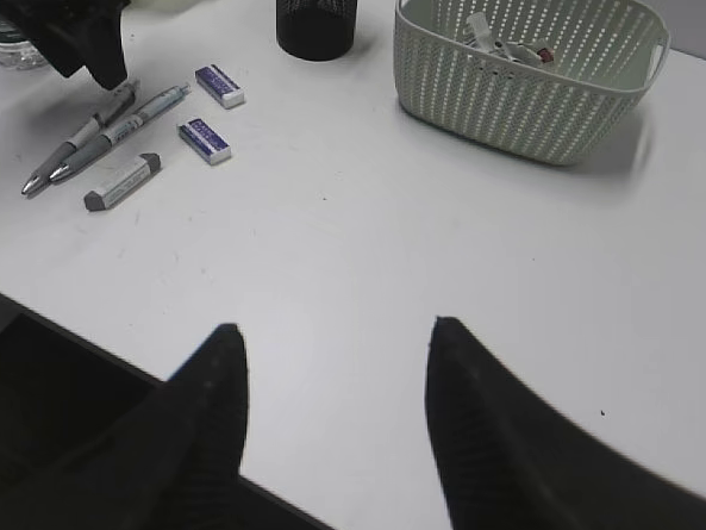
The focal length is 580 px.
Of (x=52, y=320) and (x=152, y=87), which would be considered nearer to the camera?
(x=52, y=320)

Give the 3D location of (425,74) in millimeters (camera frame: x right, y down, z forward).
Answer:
(58, -152, 464)

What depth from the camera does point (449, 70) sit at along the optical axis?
1.470 feet

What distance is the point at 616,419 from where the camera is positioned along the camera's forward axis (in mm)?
359

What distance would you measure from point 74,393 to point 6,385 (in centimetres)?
12.3

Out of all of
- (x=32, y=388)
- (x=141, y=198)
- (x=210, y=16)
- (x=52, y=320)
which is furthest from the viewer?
(x=32, y=388)

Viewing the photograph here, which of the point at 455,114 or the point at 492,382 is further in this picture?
the point at 455,114

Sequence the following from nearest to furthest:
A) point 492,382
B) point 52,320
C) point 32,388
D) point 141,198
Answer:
1. point 492,382
2. point 52,320
3. point 141,198
4. point 32,388

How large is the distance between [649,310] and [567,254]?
6.5 centimetres

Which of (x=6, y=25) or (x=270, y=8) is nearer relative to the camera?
(x=6, y=25)

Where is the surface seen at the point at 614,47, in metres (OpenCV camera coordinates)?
(0.232, -0.193, 0.517)

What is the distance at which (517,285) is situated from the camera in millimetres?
413

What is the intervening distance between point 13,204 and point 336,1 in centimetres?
31.9

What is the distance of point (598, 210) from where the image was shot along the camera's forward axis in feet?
1.519

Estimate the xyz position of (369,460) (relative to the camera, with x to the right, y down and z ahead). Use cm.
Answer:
(0.9, 11.0, 33.3)

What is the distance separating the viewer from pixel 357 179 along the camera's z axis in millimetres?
464

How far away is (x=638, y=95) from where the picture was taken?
41.4 centimetres

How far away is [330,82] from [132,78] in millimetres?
176

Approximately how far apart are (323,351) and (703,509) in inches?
12.36

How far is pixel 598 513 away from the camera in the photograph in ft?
0.202

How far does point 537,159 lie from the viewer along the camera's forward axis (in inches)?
19.04

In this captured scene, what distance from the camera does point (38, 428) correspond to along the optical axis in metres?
1.035

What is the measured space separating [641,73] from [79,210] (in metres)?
0.442
